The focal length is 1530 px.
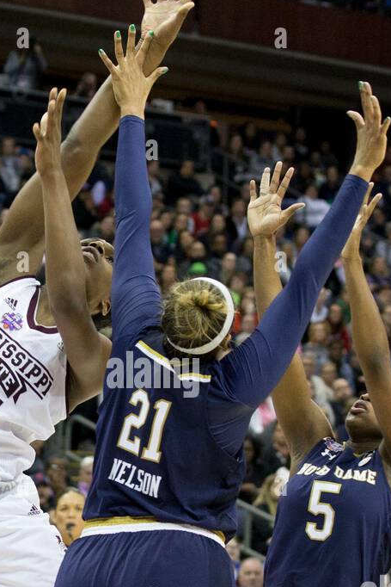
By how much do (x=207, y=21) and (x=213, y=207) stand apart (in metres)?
5.15

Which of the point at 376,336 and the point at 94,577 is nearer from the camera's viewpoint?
the point at 94,577

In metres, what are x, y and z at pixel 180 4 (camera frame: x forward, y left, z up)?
(5.21, 0.05, 0.96)

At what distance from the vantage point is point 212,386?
4535 mm

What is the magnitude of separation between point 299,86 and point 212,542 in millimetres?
22890

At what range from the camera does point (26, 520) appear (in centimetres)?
519

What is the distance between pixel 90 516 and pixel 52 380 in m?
0.82

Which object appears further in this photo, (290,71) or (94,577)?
(290,71)

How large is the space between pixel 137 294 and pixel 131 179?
1.23 ft

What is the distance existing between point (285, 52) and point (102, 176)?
701 cm

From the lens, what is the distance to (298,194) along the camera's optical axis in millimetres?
23668

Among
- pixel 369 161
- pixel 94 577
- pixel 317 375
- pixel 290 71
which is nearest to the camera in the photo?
pixel 94 577

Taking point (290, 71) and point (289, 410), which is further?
point (290, 71)

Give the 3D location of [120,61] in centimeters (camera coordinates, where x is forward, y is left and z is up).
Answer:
(503, 24, 75)

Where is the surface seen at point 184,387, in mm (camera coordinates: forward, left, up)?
(4524, 33, -278)

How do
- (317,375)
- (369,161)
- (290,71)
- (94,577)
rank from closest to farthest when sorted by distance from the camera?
(94,577), (369,161), (317,375), (290,71)

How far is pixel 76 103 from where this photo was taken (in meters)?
20.5

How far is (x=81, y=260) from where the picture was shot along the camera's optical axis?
489 centimetres

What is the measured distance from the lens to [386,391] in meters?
5.46

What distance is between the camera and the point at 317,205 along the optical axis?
868 inches

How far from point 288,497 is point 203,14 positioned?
19337 millimetres

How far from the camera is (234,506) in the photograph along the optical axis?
473 cm

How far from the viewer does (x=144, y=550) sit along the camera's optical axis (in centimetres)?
440
